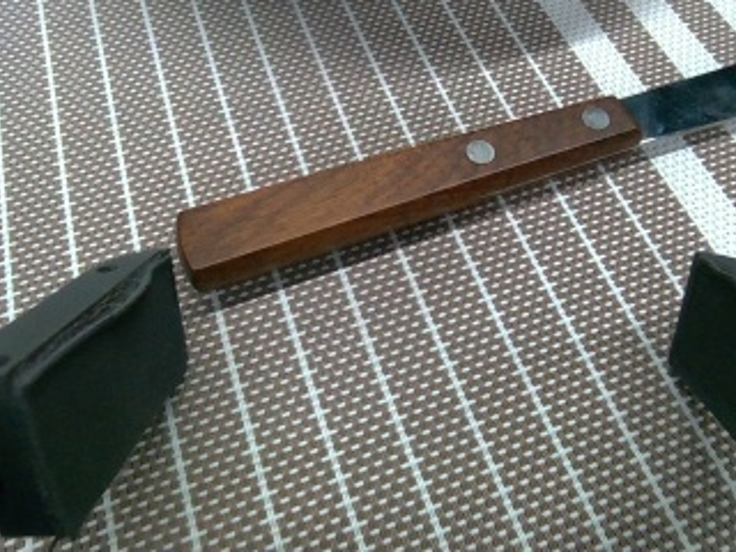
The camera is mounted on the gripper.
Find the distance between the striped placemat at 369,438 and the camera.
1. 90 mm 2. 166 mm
1.
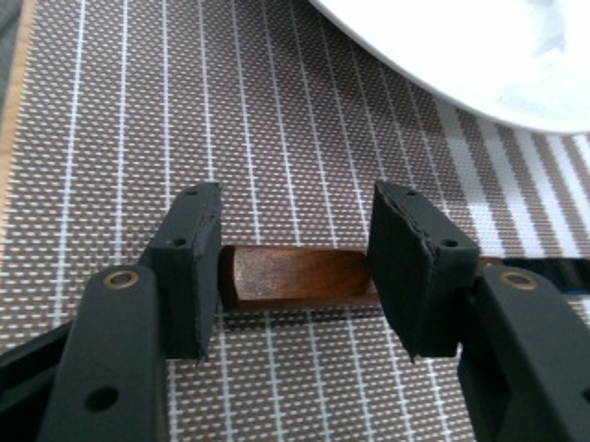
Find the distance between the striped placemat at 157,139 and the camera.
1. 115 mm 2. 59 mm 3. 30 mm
1.
